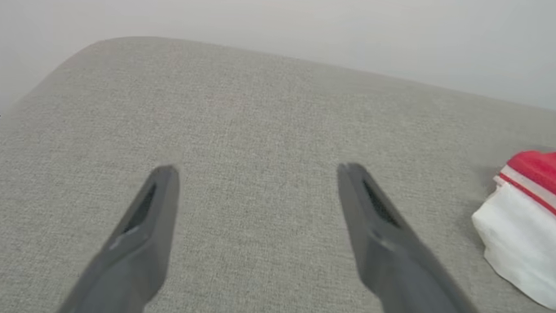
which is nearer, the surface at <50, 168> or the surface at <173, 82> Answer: the surface at <50, 168>
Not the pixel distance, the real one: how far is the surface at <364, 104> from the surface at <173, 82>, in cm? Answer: 20 cm
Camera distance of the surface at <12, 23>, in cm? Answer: 67 cm
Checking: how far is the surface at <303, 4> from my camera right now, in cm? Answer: 60 cm
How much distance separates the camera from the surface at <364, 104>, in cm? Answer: 41 cm
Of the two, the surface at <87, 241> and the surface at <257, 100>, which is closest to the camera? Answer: the surface at <87, 241>
